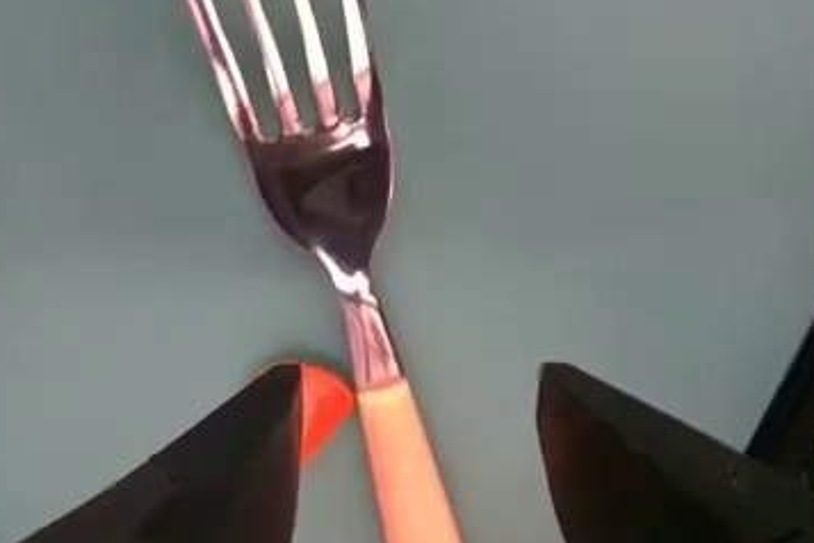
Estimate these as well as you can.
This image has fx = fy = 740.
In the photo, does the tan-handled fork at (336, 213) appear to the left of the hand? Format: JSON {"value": true}
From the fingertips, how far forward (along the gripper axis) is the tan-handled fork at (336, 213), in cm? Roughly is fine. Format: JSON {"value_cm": 2}
